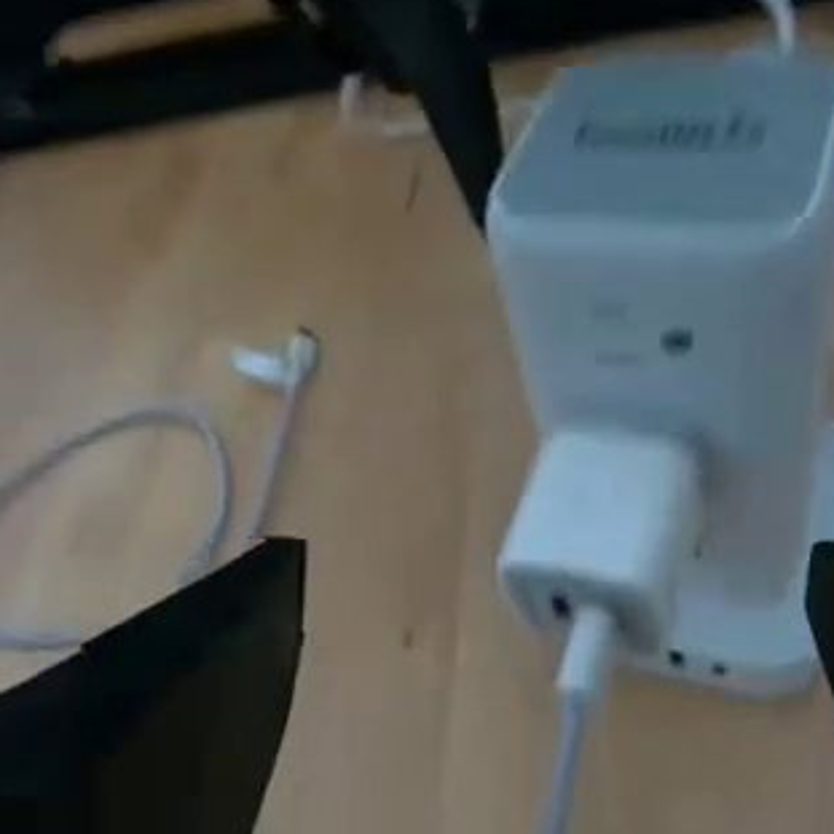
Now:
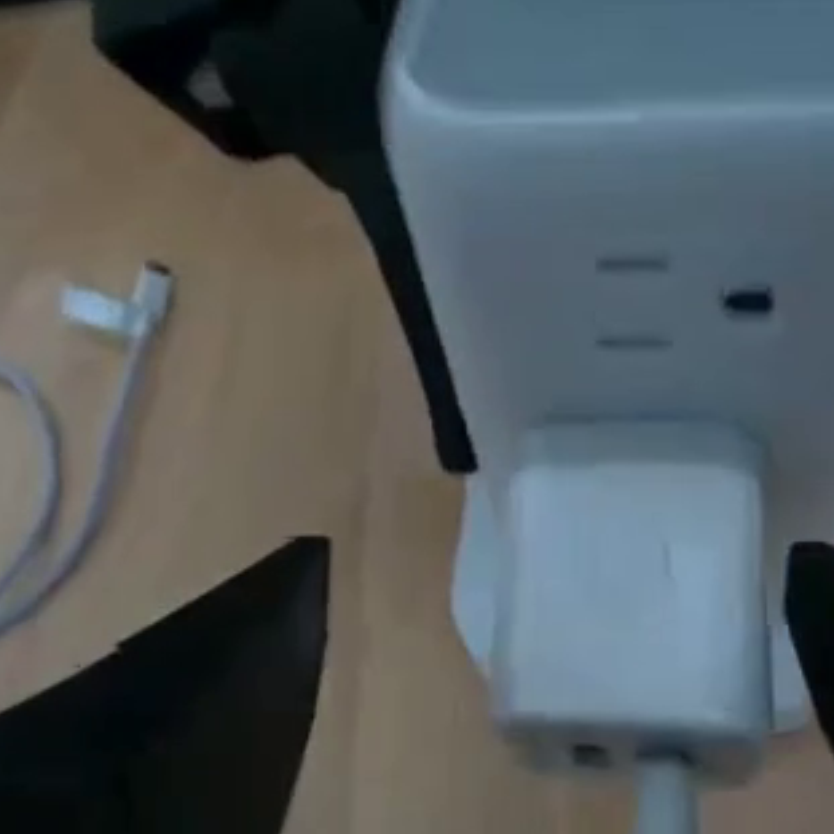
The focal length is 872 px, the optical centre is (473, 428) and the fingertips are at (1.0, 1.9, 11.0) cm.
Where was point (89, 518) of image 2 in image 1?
[253, 533]
